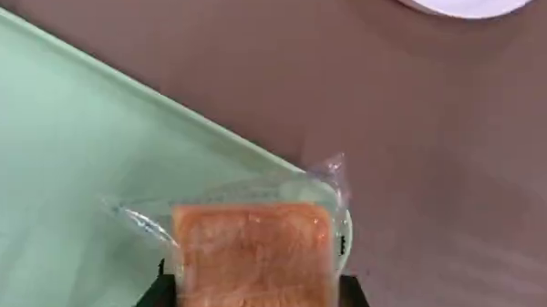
Query: Hey, is the green tray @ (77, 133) within 200 millimeters of your fingertips right now?
Result: Yes.
